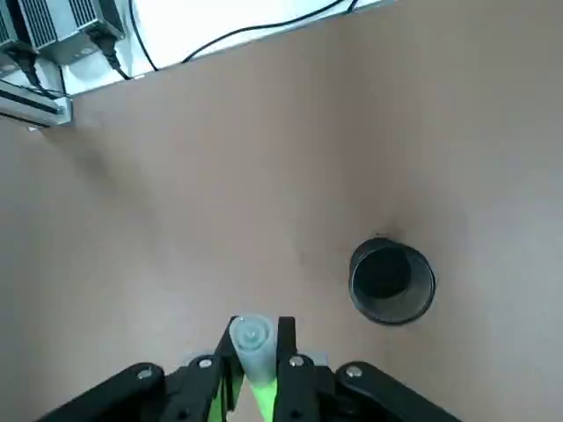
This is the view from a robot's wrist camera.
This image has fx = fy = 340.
1. What's the distance from my viewpoint to the green pen at <252, 351>?
11.6 cm.
2. What is the depth value of the surface at <171, 304>?
51.5 cm.
3. Measure how far the green pen at <252, 351> and the surface at <18, 102> are from each other.
55.1 cm.
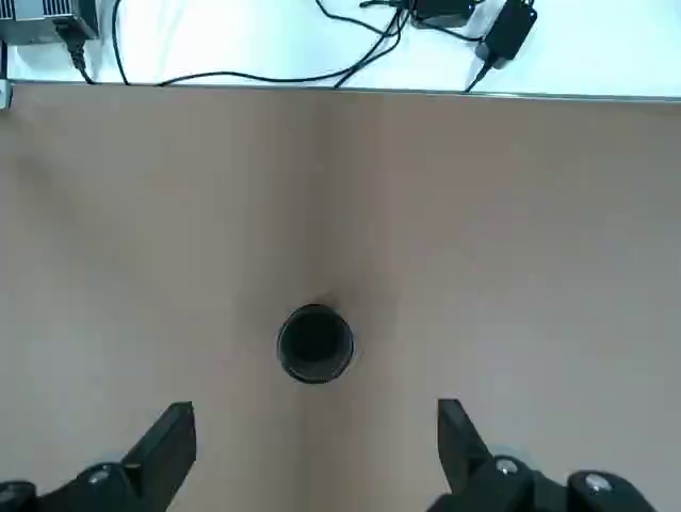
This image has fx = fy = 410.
4. What's the distance from my viewpoint to the holder at <315, 341>?
55.5 cm.
5. What is the depth value of the surface at <248, 417>?
56.7 cm.
6. Measure how far the surface at <580, 178> and the holder at <315, 341> are from each other.
45.4 cm.
